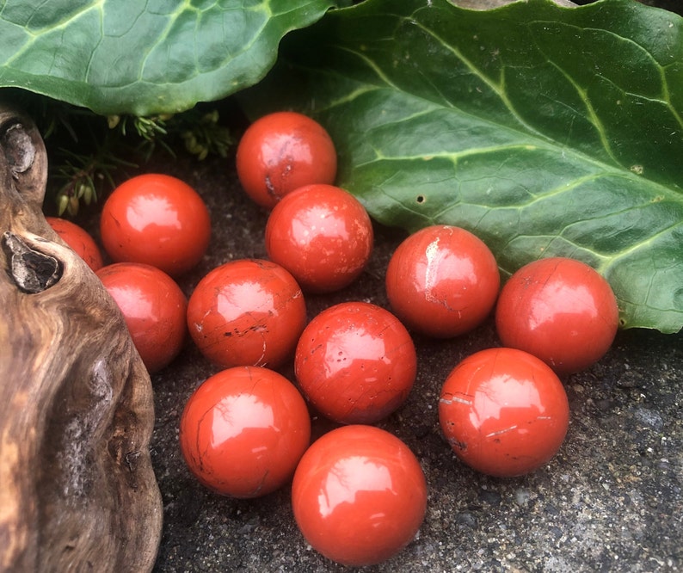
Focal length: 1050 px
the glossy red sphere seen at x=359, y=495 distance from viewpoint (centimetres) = 14.9
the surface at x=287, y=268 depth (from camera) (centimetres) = 17.8
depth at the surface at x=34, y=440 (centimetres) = 13.5
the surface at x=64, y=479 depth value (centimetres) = 14.0
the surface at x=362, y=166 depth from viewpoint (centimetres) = 19.7
